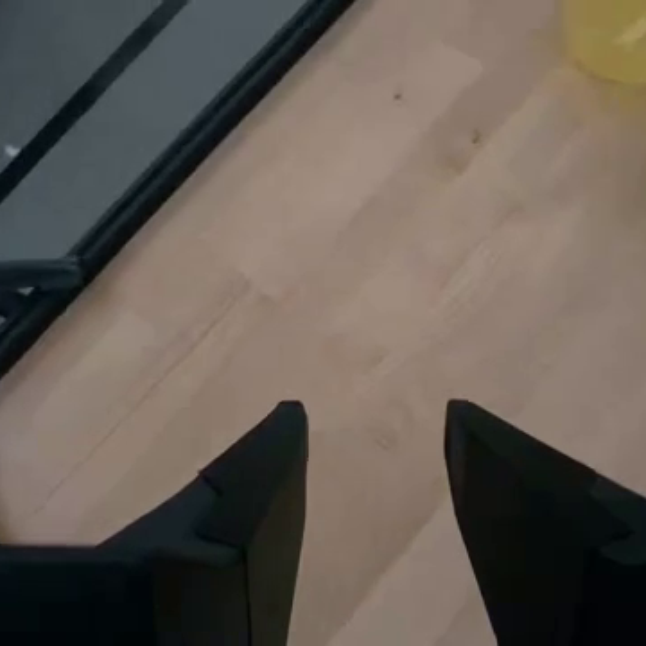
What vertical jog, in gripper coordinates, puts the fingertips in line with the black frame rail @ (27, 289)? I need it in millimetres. down: 65mm
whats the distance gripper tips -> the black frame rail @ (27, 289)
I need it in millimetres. 406mm
